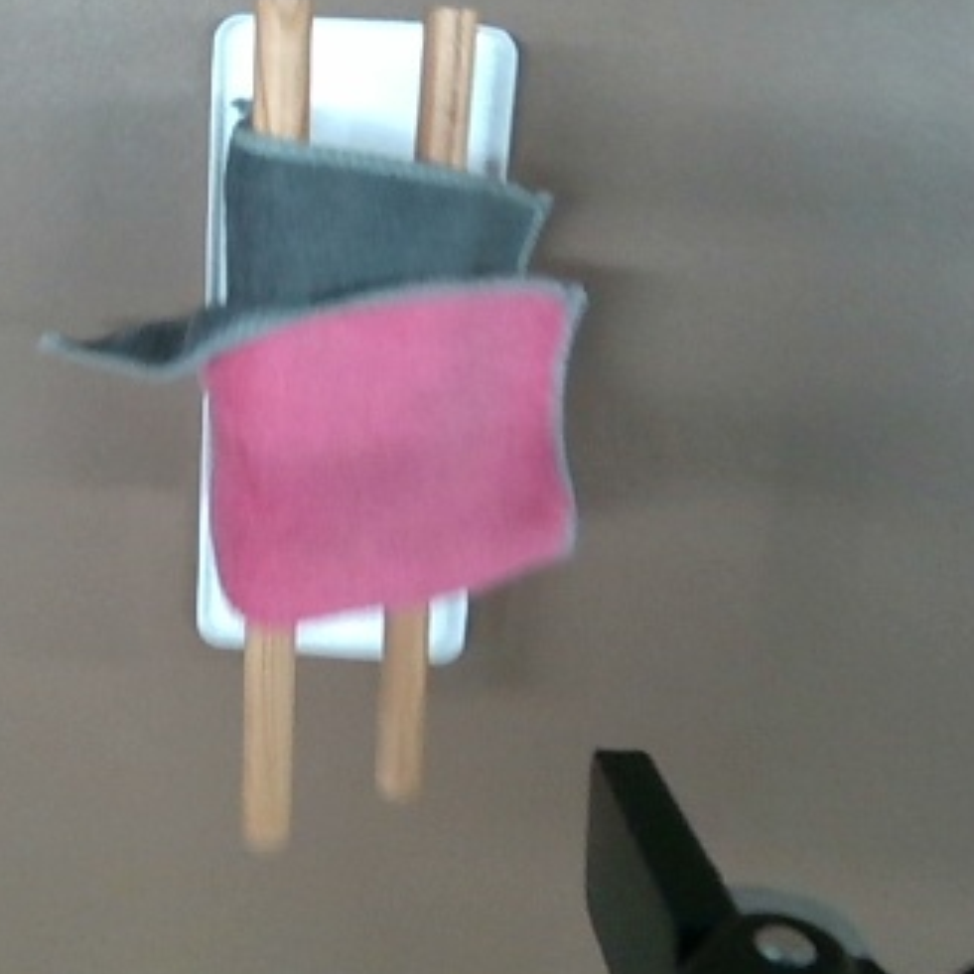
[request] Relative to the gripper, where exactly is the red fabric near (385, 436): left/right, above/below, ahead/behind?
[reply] 2.7 centimetres right, then 3.2 centimetres up, then 15.7 centimetres forward
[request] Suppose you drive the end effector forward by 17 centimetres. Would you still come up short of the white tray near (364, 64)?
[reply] Yes
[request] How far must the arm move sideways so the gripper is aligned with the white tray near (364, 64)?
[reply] 2.4 centimetres right
